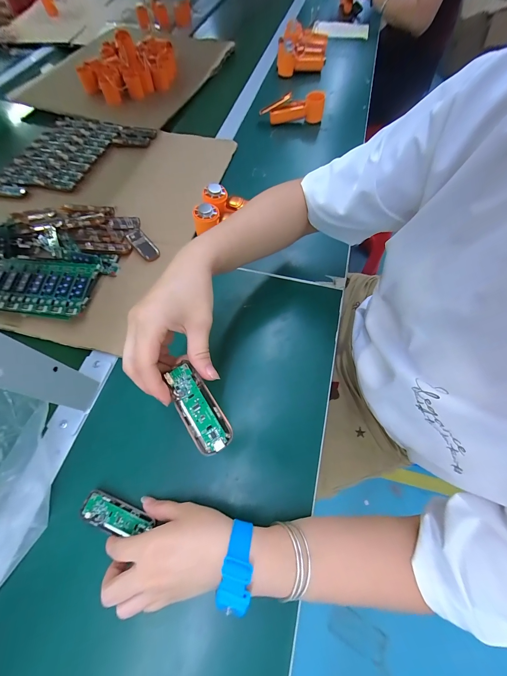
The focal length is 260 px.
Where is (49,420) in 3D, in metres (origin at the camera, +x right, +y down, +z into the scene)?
(-0.258, 0.104, 0.324)

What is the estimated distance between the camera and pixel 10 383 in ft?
0.755

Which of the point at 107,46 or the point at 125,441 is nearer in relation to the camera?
the point at 125,441

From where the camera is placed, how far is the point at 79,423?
12.85 inches

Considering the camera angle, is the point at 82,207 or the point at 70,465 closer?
the point at 70,465

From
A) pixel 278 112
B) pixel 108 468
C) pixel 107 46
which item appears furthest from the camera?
pixel 107 46

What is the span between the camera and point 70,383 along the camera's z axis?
0.296 metres

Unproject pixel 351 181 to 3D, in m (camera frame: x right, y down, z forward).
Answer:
(0.106, -0.169, 0.276)

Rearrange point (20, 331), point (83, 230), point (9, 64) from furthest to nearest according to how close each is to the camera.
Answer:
point (9, 64) > point (83, 230) > point (20, 331)

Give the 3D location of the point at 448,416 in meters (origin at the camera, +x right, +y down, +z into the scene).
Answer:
(0.165, 0.067, 0.217)

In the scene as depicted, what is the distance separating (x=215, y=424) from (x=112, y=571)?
0.594 feet

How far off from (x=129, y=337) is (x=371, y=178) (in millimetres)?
273

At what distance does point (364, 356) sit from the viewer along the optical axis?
1.229 feet

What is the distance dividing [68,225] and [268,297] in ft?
1.252

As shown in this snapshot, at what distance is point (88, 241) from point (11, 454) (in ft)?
1.106

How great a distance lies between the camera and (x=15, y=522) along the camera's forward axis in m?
0.264

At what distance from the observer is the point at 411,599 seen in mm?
232

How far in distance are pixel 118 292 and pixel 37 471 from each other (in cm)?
25.3

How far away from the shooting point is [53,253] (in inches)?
16.77

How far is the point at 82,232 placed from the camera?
45.9 cm

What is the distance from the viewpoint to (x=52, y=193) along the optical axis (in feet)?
1.691

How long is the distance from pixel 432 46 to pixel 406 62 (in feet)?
0.432

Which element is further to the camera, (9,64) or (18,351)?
(9,64)
